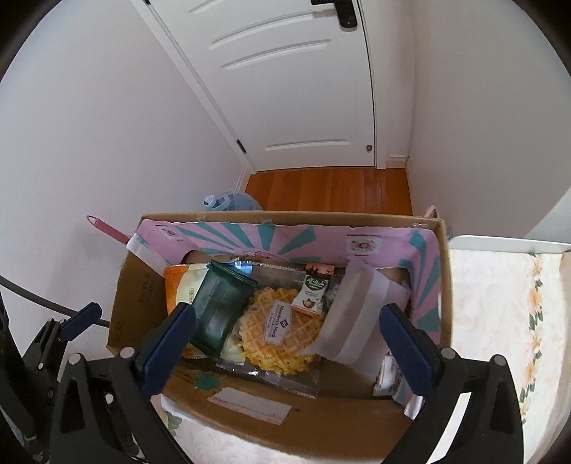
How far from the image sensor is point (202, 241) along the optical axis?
0.24 m

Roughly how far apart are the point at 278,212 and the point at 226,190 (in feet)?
3.70

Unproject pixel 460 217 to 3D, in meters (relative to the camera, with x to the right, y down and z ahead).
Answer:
(0.456, -0.067, 0.436)

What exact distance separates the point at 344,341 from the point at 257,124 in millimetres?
1130

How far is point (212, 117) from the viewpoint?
97.6cm

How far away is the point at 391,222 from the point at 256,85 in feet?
3.22

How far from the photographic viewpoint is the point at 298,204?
3.944 feet

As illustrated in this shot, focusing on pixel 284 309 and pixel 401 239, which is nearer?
pixel 401 239

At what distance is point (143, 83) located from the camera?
0.56 m

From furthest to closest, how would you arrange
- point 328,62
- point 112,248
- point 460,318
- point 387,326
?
1. point 328,62
2. point 112,248
3. point 460,318
4. point 387,326

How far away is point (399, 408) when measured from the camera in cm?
12.9

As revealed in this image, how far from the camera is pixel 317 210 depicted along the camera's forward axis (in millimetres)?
1152

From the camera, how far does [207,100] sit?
871 mm

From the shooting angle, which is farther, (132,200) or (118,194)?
(132,200)

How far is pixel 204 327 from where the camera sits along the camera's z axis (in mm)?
195

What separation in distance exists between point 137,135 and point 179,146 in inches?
9.09

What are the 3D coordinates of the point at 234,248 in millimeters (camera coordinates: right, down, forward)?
(-59, 5, 245)

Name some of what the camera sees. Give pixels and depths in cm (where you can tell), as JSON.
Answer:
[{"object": "blue water bottle", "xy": [228, 201]}, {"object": "waffle pack", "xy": [281, 328], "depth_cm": 19.1}, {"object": "box", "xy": [131, 296], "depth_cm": 21.3}, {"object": "floral cloth", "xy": [500, 303]}]
